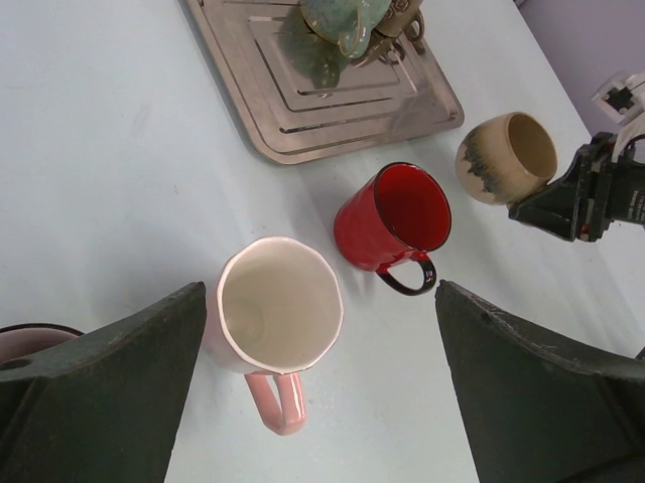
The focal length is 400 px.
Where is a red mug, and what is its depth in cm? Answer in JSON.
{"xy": [401, 201], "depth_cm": 41.0}
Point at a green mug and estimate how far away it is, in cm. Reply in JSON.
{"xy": [344, 22], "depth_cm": 46.6}
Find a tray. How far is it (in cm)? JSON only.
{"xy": [309, 105], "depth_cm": 45.2}
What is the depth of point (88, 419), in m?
0.076
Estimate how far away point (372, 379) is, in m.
0.377
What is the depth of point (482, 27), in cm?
71.0
